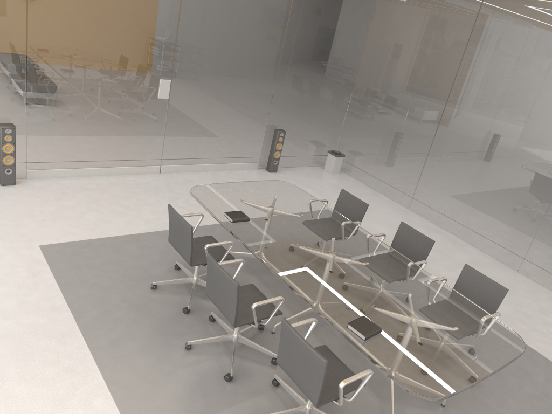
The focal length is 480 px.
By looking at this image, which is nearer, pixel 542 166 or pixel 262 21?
pixel 542 166

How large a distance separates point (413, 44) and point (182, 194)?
4.18 meters

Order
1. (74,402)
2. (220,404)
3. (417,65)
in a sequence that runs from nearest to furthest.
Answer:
(74,402) < (220,404) < (417,65)

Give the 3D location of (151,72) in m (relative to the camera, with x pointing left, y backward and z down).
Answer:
(1.58, -6.06, -1.71)

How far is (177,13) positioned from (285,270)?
3.89 m

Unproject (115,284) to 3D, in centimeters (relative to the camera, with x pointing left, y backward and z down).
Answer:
(143, -424, 69)

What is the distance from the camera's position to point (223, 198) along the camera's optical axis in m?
4.66

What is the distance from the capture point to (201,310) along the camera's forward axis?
417 centimetres

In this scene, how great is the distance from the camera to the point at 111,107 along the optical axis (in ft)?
19.6

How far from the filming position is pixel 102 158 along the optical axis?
6.18 meters

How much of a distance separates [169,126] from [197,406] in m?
4.24

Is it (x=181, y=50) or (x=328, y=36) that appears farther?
(x=328, y=36)

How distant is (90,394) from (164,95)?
417 cm

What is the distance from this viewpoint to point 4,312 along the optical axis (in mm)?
3636

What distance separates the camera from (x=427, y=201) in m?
7.34

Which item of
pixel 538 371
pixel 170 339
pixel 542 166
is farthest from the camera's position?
pixel 542 166

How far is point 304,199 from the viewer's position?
5.08 meters

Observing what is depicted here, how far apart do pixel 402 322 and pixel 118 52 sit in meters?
4.51

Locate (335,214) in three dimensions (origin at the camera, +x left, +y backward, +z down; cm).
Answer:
(-60, -487, 8)

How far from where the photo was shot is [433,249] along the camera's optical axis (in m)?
6.41

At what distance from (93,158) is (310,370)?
4443mm

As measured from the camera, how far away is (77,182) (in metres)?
5.95

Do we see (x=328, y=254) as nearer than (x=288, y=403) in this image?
No
